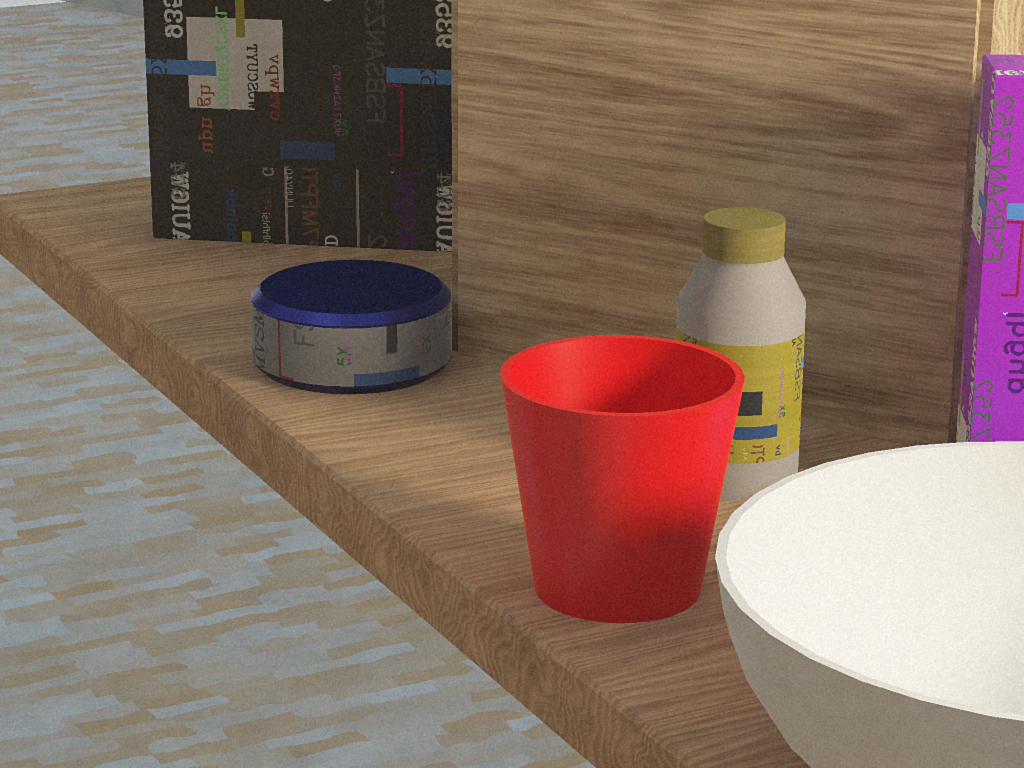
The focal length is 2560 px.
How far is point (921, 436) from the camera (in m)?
1.003
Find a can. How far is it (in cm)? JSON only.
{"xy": [351, 326], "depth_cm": 104.5}
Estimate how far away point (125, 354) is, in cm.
117.9
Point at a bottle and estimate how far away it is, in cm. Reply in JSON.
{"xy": [756, 333], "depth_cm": 93.0}
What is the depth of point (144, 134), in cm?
441.4
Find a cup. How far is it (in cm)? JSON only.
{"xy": [620, 471], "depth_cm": 82.2}
